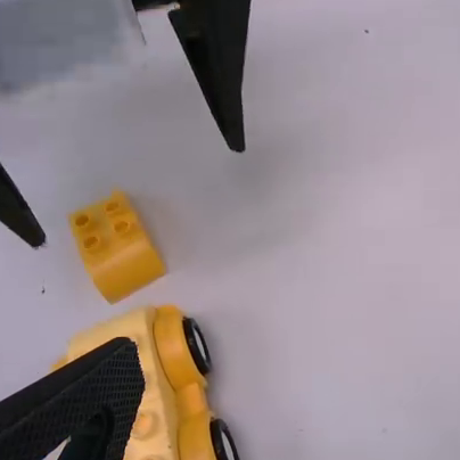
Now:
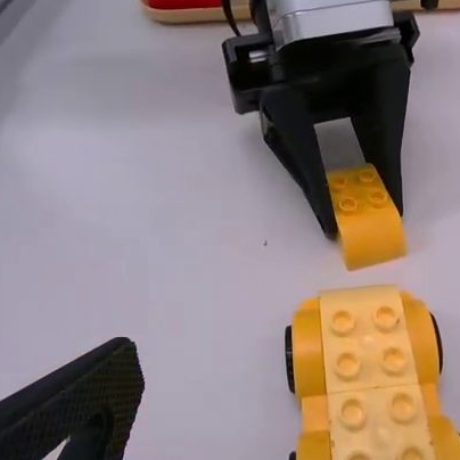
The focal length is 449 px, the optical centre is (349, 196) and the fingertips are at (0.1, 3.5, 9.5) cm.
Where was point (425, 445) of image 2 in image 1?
[163, 451]
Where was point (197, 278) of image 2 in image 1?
out of view
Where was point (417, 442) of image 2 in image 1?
[155, 451]
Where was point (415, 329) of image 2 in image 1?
[164, 343]
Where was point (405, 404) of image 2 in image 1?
[145, 420]
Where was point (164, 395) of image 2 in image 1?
out of view
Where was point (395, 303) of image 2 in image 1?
[140, 326]
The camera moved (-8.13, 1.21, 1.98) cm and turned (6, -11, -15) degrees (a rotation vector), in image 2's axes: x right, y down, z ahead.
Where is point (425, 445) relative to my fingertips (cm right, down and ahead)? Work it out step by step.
In image 1: (163, 451)
Lens distortion: small
Corrected for the turn = (163, 451) rotated by (-6, 11, 15) degrees = (186, 448)
Parallax in x = 186 - 425 = -239 px
Pixels from centre = 186 - 349 = -163 px
Depth = (focal length * move right - pixels from centre * move ahead) / parallax = (449 * (-8.13) - (-163) * 1.98) / (-239) = (-3650.37 - (-322.74)) / (-239) = -3327.63 / (-239) = 13.9 cm
Right of the camera = (x - centre x) * depth / focal length = (425 - 349) * 13.9 / 449 = 2.4 cm
Down from the camera = (y - centre y) * depth / focal length = (445 - 196) * 13.9 / 449 = 7.7 cm
Offset = (right, down, depth) - fingertips = (2.4, 7.7, 13.9) - (0.1, 3.5, 9.5) = (2.3, 4.2, 4.4) cm
If I closed now, would that point be between the fingertips? no
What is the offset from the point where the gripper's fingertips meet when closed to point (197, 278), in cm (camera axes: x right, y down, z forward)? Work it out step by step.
In image 1: out of view, so can't triangulate
Depth by eye ~ 22.2 cm
Right of the camera = (x - centre x) * depth / focal length = (197 - 349) * 22.2 / 449 = -7.5 cm
Down from the camera = (y - centre y) * depth / focal length = (278 - 196) * 22.2 / 449 = 4.1 cm
Offset = (right, down, depth) - fingertips = (-7.5, 4.1, 22.2) - (0.1, 3.5, 9.5) = (-7.6, 0.6, 12.7) cm
If I closed now, would that point be between the fingertips? no
